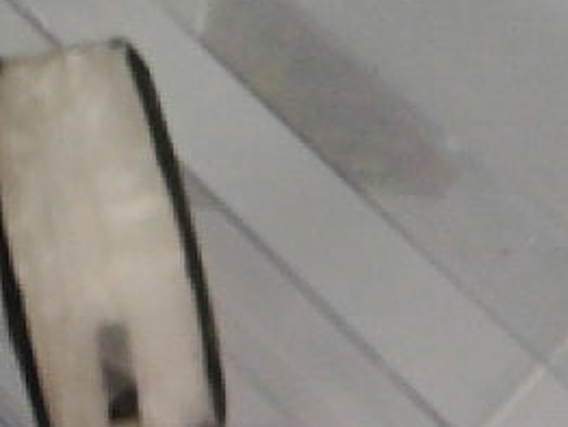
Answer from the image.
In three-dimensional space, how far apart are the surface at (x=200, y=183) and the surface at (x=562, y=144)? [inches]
4.1 in
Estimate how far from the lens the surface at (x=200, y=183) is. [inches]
11.8 in
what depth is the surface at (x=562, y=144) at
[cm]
32.0 cm
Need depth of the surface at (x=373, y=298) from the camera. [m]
0.298 m
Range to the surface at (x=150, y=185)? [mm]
138 mm
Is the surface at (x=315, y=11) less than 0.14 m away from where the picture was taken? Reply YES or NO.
NO
